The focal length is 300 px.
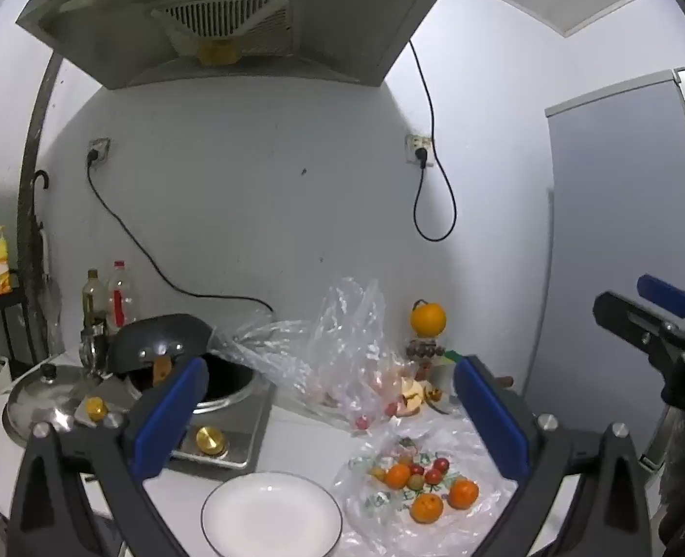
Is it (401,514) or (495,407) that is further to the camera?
(401,514)

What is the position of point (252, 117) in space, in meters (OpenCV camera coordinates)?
(-0.249, -0.452, 0.722)

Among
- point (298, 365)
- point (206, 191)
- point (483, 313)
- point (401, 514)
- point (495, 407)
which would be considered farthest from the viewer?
point (483, 313)

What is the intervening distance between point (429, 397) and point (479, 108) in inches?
35.87

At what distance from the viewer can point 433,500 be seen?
0.309m

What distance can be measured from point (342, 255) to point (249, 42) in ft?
2.092

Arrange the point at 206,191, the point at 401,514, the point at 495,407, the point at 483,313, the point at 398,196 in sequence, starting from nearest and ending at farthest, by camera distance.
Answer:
the point at 495,407 < the point at 401,514 < the point at 206,191 < the point at 398,196 < the point at 483,313

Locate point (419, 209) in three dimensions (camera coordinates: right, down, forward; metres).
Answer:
(0.225, -0.201, 0.834)

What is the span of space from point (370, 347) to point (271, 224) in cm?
41.9

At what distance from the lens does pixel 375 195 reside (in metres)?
0.808

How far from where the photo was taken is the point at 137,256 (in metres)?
0.719

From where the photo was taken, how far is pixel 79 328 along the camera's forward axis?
703mm

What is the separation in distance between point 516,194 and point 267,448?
103.7 centimetres

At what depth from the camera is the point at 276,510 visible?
310mm

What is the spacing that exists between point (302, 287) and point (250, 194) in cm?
29.4

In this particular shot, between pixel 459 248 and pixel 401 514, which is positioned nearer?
pixel 401 514

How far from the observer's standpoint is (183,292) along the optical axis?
75.7cm

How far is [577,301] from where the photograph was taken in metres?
0.605

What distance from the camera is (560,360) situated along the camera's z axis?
2.130 ft

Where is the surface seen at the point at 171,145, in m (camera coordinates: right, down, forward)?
(-0.488, -0.384, 0.693)

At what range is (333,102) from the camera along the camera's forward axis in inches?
29.55

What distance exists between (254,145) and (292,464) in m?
0.761
